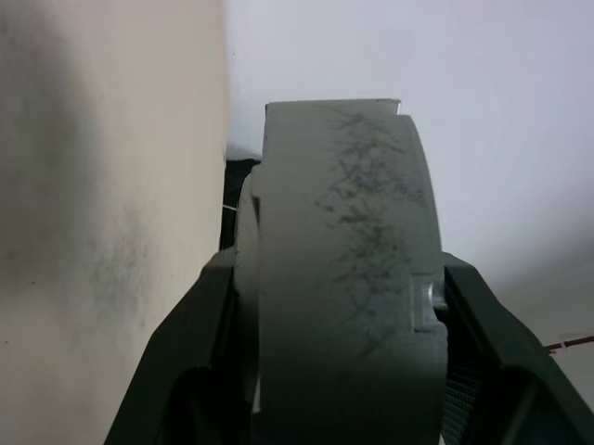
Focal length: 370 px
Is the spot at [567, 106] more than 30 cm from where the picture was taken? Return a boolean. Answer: true
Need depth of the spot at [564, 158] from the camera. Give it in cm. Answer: 85.2 cm
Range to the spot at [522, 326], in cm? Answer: 6.5 cm
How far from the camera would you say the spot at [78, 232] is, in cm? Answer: 15.1 cm
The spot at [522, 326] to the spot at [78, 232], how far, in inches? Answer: 6.2 in
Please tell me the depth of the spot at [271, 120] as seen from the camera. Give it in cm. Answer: 8.1 cm
